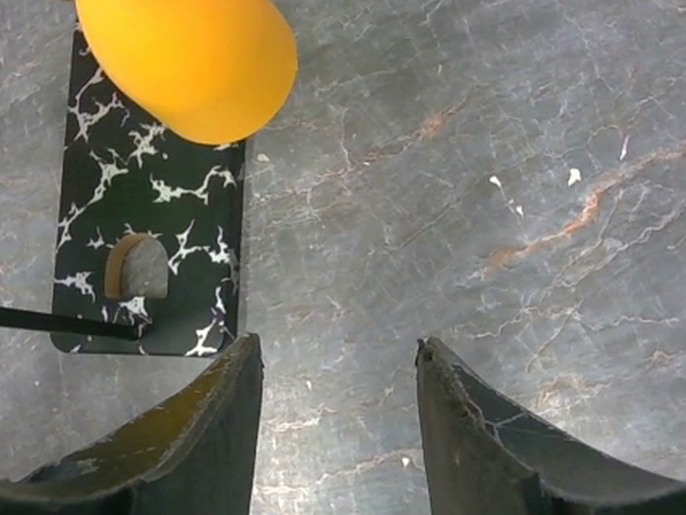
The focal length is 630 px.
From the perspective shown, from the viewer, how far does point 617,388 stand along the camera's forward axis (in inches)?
14.30

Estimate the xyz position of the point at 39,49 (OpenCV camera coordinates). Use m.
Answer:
(-0.247, -0.169, 0.516)

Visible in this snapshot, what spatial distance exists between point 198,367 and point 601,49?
0.34 m

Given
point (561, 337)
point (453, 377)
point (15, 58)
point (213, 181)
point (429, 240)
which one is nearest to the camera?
point (453, 377)

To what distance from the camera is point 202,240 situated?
0.43m

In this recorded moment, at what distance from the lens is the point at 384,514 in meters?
0.39

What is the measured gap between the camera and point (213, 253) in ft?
1.40

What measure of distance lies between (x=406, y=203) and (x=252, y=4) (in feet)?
0.57

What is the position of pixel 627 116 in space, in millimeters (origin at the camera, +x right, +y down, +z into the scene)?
(174, -86, 386)

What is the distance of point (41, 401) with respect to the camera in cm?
46.5

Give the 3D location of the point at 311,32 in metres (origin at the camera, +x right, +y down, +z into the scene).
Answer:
(-0.022, -0.159, 0.452)

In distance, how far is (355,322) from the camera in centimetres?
41.1

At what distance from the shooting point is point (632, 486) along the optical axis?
0.07m

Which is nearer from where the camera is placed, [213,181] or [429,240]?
[429,240]

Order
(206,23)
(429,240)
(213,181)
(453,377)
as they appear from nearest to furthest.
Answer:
(453,377) < (206,23) < (429,240) < (213,181)

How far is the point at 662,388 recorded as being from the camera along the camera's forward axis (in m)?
0.36

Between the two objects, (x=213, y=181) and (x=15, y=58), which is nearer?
(x=213, y=181)

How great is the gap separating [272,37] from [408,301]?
0.18 metres

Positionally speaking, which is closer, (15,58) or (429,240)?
(429,240)

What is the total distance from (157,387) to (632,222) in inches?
13.06

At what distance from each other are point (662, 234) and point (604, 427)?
119mm

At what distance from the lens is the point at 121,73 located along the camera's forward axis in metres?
0.27

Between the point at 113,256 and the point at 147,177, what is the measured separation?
61mm
